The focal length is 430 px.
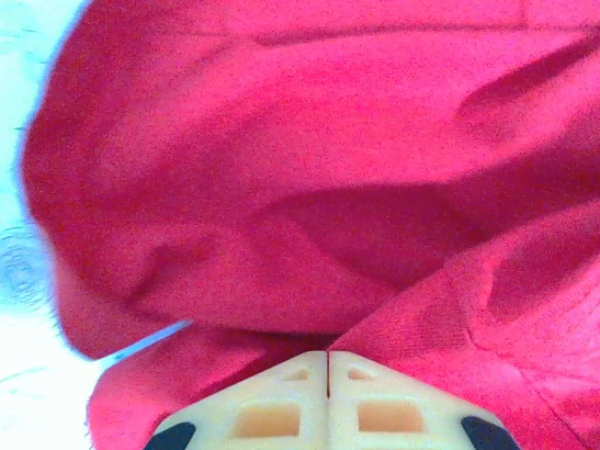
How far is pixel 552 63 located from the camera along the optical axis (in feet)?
0.422

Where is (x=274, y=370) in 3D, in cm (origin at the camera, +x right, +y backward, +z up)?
(-0.5, -8.3, -2.8)

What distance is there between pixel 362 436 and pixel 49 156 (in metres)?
0.152

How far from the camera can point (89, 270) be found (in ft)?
0.507

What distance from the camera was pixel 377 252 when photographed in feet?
0.452

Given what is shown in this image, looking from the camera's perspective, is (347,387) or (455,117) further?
(455,117)

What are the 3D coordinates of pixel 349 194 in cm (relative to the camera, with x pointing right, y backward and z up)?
(1.6, -14.0, 1.0)

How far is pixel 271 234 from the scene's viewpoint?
0.475 feet

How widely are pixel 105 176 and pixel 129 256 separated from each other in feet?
0.098

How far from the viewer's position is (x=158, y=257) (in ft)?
0.489

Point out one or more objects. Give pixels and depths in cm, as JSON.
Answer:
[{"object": "t-shirt", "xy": [327, 149], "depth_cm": 14.1}]

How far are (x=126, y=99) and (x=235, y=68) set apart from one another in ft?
0.137

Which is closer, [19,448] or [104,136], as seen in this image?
[104,136]

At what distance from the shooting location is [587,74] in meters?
0.123

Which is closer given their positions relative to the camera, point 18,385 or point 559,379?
point 559,379

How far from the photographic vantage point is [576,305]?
0.109m

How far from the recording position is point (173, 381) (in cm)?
13.8

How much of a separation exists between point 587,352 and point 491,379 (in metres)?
0.027
